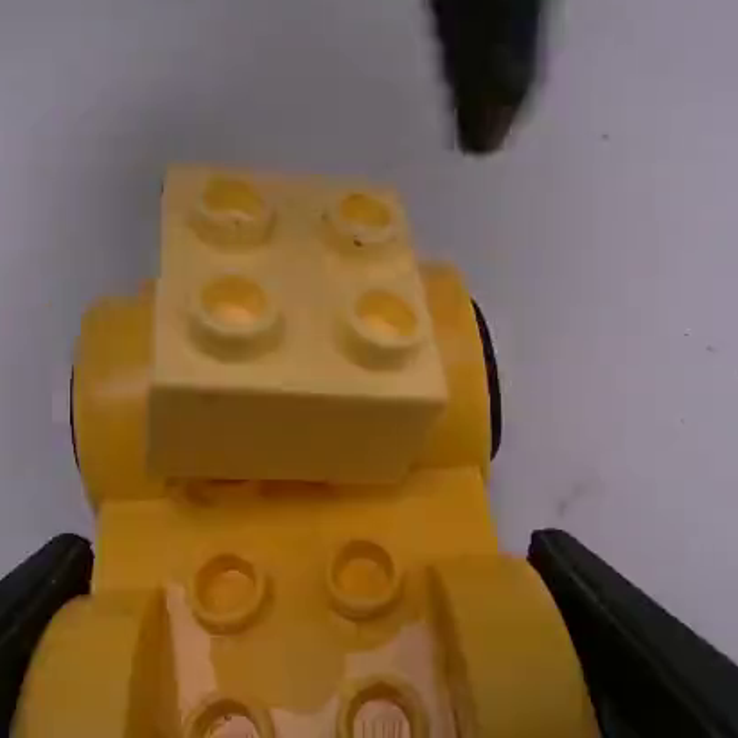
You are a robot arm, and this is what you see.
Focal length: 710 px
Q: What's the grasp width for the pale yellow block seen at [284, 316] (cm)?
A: 3.0 cm or so.
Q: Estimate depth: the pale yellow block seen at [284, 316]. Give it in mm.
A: 78 mm.
